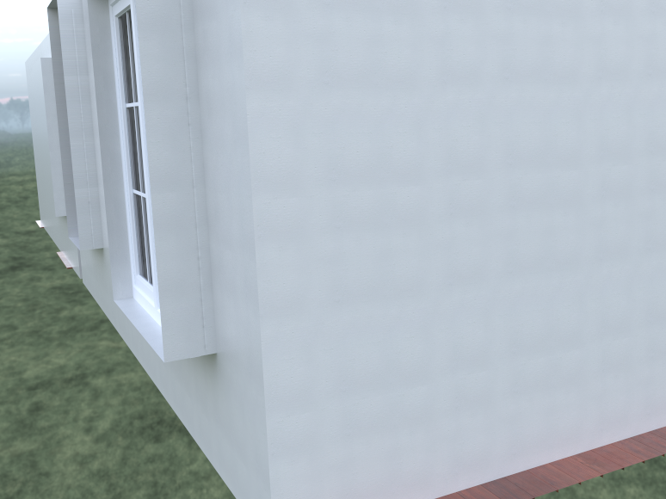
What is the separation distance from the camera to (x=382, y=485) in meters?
3.56

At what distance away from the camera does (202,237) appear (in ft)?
12.3

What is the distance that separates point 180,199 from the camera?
3682mm

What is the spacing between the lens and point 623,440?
165 inches

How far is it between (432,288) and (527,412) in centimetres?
90

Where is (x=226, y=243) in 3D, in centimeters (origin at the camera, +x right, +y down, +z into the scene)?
(-48, -3, 350)

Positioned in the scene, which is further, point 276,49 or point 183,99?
point 183,99

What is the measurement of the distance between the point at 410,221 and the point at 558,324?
105cm

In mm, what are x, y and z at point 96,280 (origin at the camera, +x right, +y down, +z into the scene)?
(-2412, 308, 7908)

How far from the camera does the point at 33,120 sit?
1358cm

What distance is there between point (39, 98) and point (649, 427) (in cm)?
876

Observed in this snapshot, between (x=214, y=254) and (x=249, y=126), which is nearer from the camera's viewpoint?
(x=249, y=126)

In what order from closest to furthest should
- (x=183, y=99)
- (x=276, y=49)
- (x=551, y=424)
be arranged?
(x=276, y=49) → (x=183, y=99) → (x=551, y=424)

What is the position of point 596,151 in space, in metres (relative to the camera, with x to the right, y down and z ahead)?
(1.35, -0.50, 3.84)

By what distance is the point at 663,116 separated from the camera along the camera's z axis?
4000mm

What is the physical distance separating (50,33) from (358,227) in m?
5.59

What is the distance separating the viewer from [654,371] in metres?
4.23

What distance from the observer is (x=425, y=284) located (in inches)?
138

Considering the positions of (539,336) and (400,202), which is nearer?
(400,202)

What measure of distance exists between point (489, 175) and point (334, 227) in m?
0.84

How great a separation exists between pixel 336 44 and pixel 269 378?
56.4 inches

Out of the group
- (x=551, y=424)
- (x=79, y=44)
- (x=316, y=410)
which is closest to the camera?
(x=316, y=410)

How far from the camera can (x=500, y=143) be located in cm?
358
